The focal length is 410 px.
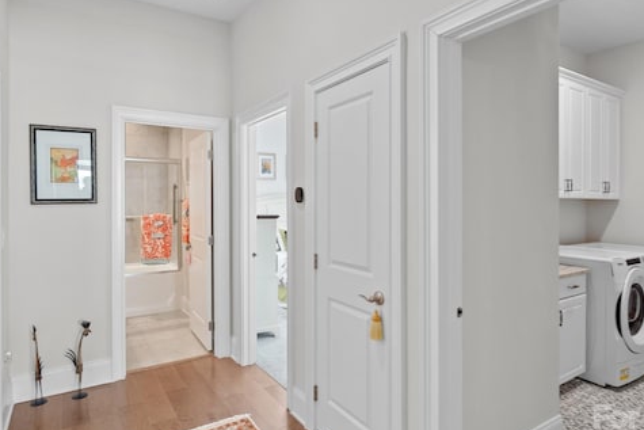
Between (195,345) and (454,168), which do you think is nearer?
(454,168)

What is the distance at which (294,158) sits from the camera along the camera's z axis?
265 cm

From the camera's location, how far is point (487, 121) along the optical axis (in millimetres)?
1937

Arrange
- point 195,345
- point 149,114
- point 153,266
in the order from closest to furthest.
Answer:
1. point 149,114
2. point 195,345
3. point 153,266

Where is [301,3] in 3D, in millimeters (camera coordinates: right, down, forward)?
(-133, -1355, 2546)

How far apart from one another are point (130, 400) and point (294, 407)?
3.75 ft

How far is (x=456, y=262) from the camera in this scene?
5.78 feet

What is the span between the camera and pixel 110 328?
308 centimetres

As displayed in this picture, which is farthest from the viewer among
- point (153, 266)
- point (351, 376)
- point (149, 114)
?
point (153, 266)

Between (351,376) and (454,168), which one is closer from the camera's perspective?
(454,168)

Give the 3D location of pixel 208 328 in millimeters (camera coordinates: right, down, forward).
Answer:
(-1037, 1024, 3700)

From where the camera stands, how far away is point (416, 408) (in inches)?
71.9

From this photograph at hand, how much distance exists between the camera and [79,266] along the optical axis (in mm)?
2946

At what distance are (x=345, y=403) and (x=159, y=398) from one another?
55.5 inches

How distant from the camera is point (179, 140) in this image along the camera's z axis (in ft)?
16.2

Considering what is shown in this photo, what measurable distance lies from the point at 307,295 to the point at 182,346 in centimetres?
194

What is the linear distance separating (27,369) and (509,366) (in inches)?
120

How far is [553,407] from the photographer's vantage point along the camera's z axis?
93.4 inches

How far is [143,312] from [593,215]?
17.0 feet

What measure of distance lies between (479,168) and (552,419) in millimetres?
1499

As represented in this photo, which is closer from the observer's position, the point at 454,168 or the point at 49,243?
the point at 454,168

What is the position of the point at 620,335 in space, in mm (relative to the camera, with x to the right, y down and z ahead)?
(2174, 875, 3171)

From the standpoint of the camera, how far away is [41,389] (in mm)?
2825
